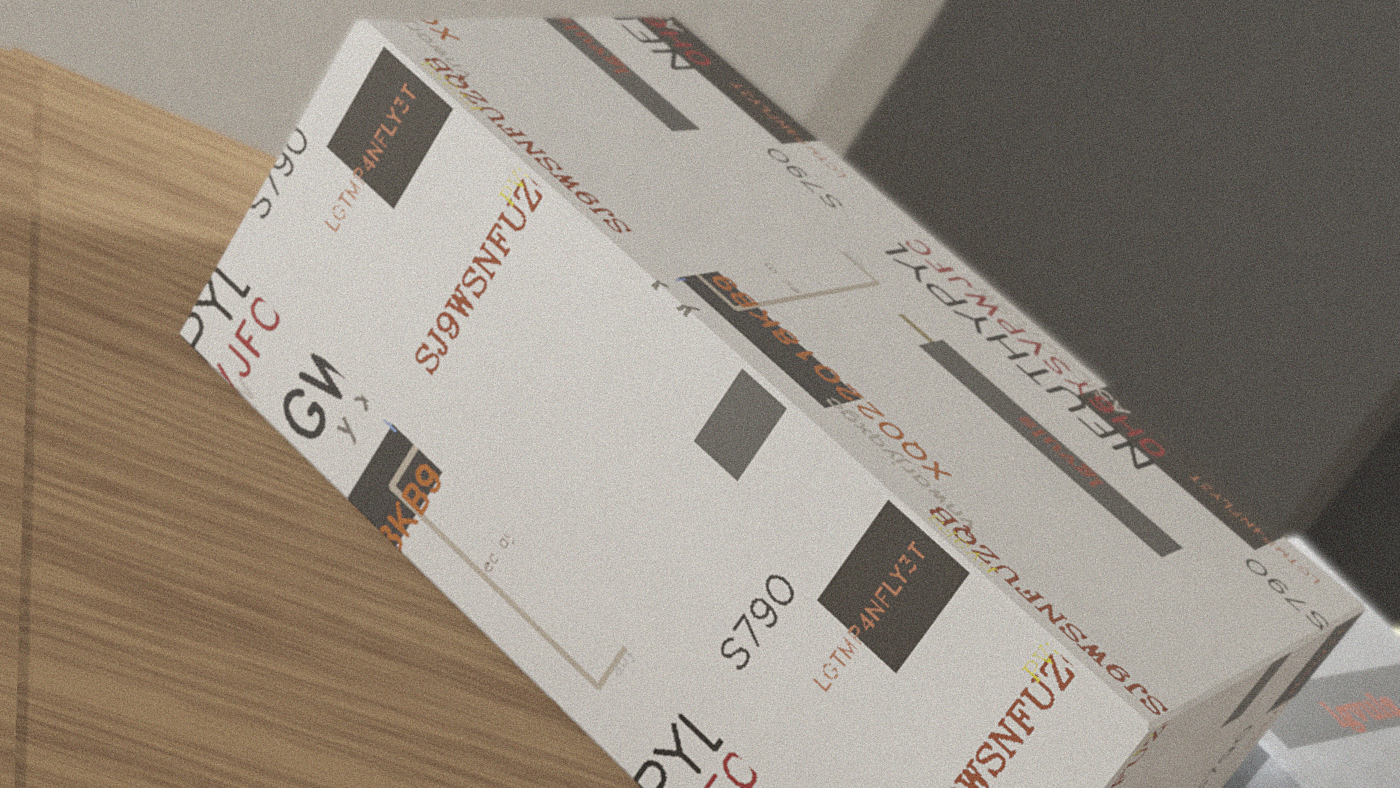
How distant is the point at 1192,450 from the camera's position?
7.586ft

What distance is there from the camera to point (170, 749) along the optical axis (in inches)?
15.32

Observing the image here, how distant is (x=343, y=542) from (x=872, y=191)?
117 mm

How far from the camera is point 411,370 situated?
45.4cm

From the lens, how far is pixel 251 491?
1.479 ft

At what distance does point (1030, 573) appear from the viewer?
1.373 feet

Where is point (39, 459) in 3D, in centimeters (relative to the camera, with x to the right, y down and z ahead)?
(-9.4, 0.9, 42.7)

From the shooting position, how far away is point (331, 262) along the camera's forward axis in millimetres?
459

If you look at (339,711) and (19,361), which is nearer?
(339,711)

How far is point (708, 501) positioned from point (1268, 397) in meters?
1.90

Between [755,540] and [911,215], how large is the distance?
198.7 cm

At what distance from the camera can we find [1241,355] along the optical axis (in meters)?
2.28

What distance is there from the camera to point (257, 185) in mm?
536

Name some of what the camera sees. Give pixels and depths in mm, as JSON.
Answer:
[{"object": "box", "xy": [737, 433], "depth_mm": 426}]

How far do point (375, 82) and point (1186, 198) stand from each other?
188.6 cm

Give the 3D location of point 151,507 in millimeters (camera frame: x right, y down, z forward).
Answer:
(-79, 16, 433)

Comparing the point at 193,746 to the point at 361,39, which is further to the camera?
the point at 361,39
